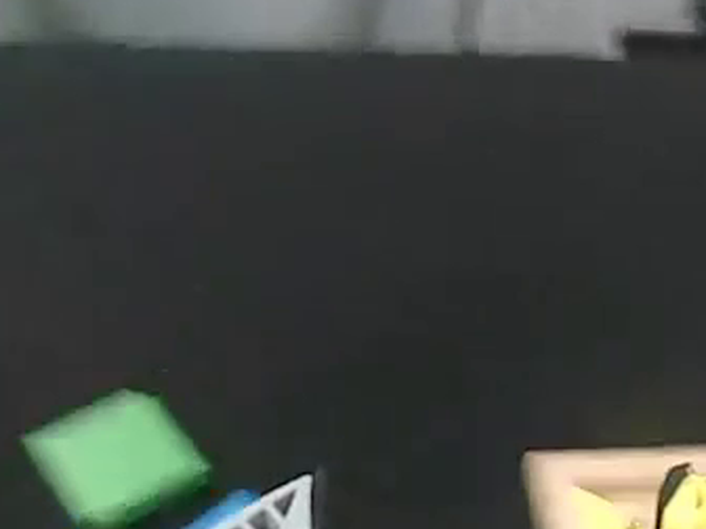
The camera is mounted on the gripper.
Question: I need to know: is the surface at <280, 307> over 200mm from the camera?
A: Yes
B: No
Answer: A

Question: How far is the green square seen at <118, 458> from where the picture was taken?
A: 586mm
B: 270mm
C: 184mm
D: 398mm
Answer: B

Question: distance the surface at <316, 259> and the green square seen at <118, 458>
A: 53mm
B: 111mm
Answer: B

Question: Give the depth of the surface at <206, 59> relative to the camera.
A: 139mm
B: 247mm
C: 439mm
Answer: C

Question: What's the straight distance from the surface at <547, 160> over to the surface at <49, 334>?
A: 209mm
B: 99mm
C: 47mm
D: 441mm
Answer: A

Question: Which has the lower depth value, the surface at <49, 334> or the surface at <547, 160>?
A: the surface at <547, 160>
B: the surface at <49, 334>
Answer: B

